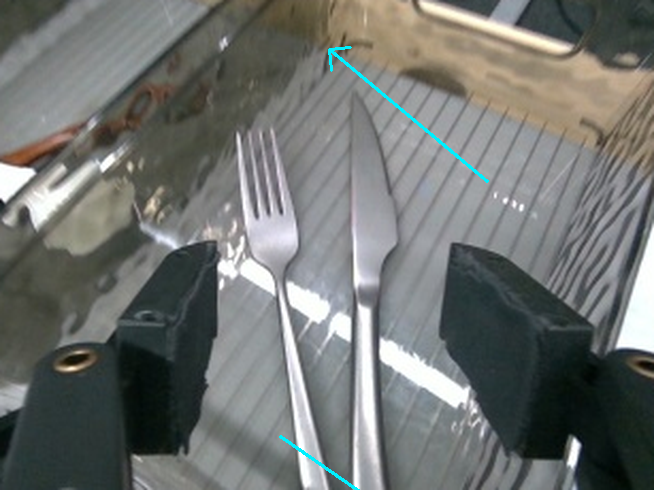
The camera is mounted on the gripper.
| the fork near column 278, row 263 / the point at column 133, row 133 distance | 0.083 m. |
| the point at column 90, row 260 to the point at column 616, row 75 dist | 0.248 m. |
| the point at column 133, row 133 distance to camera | 0.168 m. |
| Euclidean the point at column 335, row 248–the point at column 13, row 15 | 0.236 m. |
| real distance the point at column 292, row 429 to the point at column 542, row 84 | 0.206 m. |
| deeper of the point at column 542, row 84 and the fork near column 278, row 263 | The point at column 542, row 84. |
